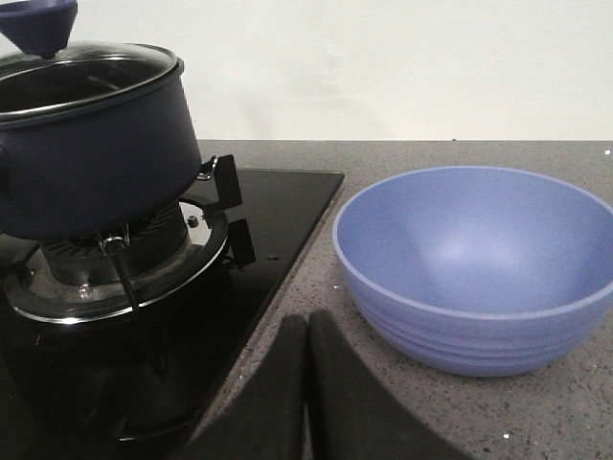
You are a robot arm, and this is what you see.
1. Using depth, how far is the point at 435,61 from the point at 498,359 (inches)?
About 15.4 inches, straight-line.
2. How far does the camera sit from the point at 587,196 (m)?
That's 0.259 metres.
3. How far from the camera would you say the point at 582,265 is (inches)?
I'd estimate 10.1 inches.
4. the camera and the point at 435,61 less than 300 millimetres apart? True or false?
False.
